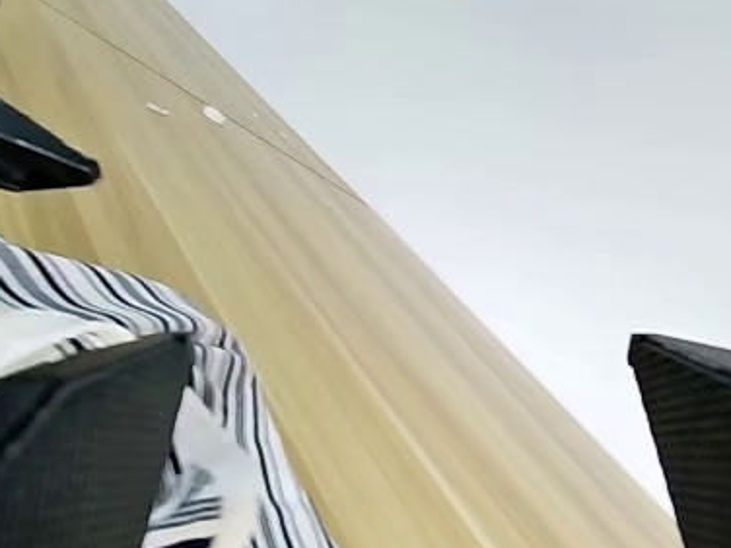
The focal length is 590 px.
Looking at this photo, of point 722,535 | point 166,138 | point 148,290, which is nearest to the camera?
point 722,535

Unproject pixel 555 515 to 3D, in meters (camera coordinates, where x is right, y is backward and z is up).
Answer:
(0.153, -0.469, -0.197)

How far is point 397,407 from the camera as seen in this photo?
456 mm

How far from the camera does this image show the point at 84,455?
0.07 metres

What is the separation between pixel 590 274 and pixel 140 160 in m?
0.48

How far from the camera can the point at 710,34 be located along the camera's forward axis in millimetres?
606

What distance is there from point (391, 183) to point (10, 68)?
0.44 metres

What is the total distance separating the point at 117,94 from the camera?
0.60 m

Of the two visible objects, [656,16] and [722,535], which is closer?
[722,535]

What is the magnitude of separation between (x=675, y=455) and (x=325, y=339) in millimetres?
395

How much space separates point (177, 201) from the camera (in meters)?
0.50

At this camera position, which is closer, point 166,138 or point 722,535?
point 722,535

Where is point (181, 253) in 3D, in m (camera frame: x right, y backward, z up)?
(-0.136, -0.436, 0.015)

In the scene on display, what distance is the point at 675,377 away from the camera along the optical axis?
0.276 feet

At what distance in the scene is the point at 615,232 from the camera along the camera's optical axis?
0.66 metres

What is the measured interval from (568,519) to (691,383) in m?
0.46

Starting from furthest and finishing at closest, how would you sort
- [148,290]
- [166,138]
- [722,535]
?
[166,138] → [148,290] → [722,535]

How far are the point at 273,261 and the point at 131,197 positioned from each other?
12.7cm

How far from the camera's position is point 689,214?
614 millimetres

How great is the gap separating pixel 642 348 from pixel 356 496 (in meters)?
0.28

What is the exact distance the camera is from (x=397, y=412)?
44.8cm

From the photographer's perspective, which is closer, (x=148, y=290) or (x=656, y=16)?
(x=148, y=290)

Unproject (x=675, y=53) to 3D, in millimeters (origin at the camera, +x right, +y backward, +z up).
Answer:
(319, -623, 226)
